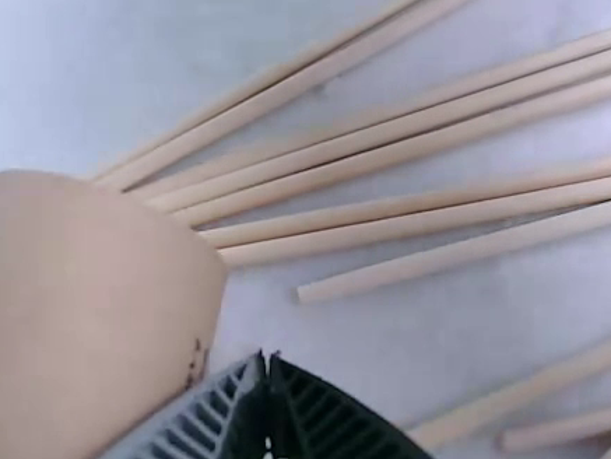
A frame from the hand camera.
Check which of the spot at (199, 79) and the spot at (443, 382) is farther from the camera. the spot at (199, 79)
So how far away from us is the spot at (339, 294) in this picture? Round it. Say it as you would aloud. seventeen centimetres
How far away from the viewer does the spot at (343, 98) sit? Round it. Say it as you would aloud. nineteen centimetres
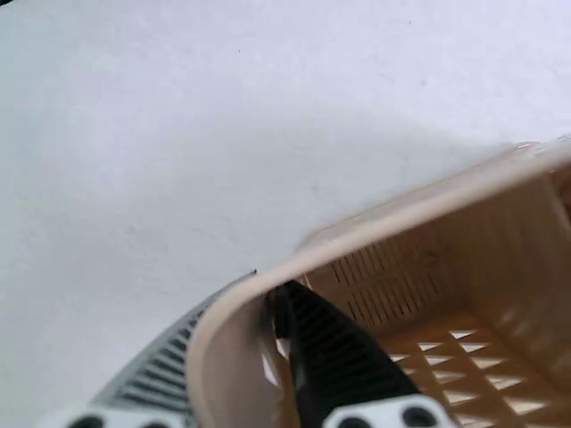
So how far away from us is the spot at (515, 53) in this picture? Round it. Say it as you would aloud. twenty centimetres
How far away from the viewer does the spot at (407, 57) sit? Round it. Say it as you would aloud. twenty centimetres
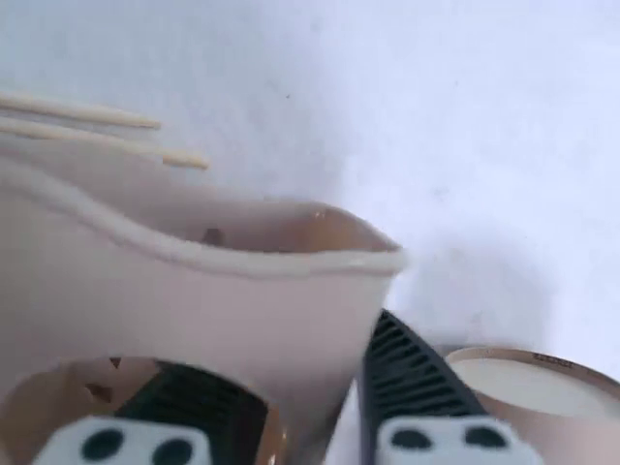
So how far away from us is the spot at (597, 64) in this picture? Round it. Say it as you would aloud. fourteen centimetres
How far away from the viewer does the spot at (577, 193) sit? Round it. Say it as you would aloud. fifteen centimetres
